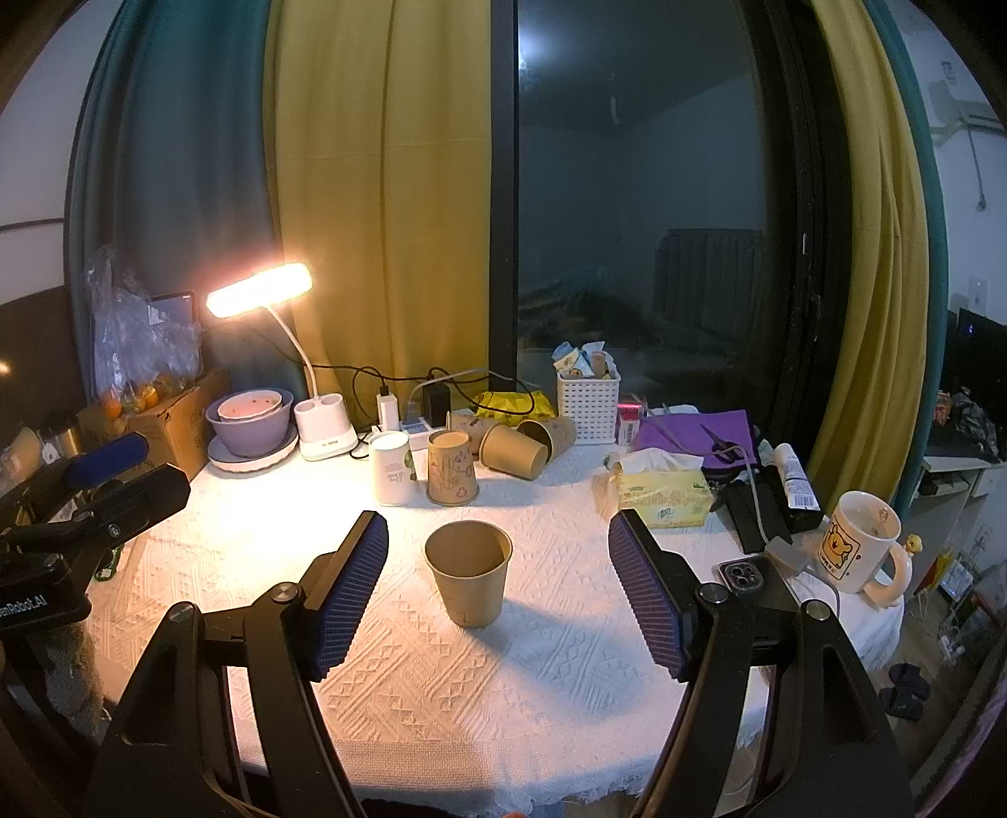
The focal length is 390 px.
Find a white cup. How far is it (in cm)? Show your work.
Pixel: (393, 472)
Edge pixels: (389, 431), (397, 504)
Span in pixels = √((397 − 389)² + (504 − 431)²) = 73 px
Physical span ≈ 9.8 cm
Depth = focal length × physical span / span in pixels = 390 × 9.8 / 73 = 52.4 cm
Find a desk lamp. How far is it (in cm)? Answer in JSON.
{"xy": [326, 433], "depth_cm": 62.4}
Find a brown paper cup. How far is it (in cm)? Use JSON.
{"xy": [466, 555], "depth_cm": 33.9}
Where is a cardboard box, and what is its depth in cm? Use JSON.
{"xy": [176, 430], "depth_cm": 45.0}
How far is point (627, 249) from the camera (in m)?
0.75
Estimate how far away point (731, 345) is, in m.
0.94
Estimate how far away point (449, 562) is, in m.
0.33
